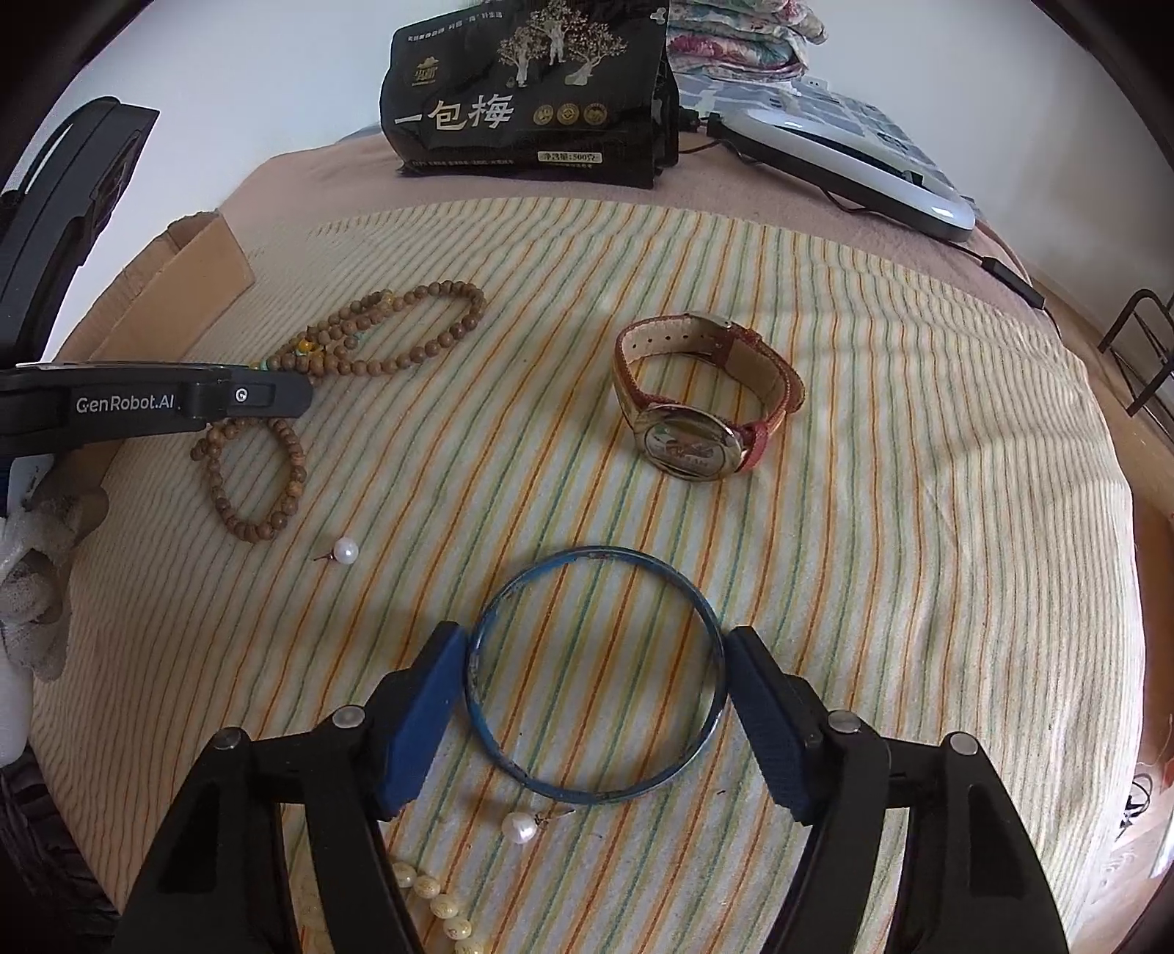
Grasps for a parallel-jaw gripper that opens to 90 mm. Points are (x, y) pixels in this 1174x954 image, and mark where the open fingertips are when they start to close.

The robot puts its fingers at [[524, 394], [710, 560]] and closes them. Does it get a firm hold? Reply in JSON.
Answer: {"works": false, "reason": "misses"}

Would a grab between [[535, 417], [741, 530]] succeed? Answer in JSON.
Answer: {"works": false, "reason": "slips"}

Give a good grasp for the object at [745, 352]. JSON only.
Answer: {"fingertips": [[583, 366], [829, 429]]}

